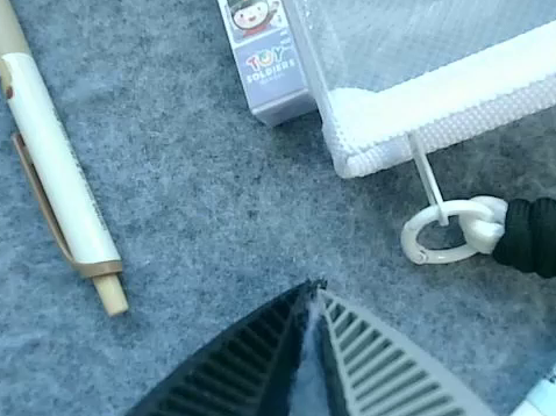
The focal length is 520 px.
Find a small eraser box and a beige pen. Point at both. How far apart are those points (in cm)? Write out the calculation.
Small eraser box: pixel (259, 35), depth ≈ 13.1 cm
Beige pen: pixel (42, 150), depth ≈ 14.4 cm
Difference in the image plane ≈ 6.7 cm
Depth difference = 14.4 - 13.1 = 1.3 cm
Straight-line distance = √(difference in the image plane² + depth difference²) = √(6.7² + 1.3²) = 6.8 cm
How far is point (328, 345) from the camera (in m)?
0.112
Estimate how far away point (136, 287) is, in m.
0.146
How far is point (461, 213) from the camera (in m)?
0.123
